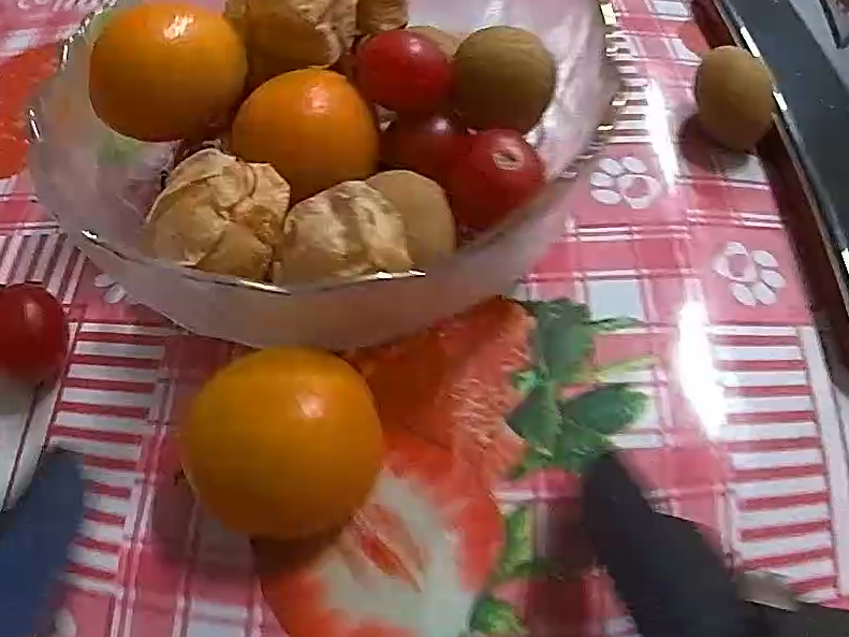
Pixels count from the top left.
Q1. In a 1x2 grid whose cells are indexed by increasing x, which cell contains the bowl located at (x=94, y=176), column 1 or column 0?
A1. column 0

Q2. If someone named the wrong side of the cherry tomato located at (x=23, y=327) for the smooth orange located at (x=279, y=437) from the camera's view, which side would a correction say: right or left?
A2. right

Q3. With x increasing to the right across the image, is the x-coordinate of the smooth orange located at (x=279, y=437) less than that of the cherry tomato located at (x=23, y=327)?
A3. no

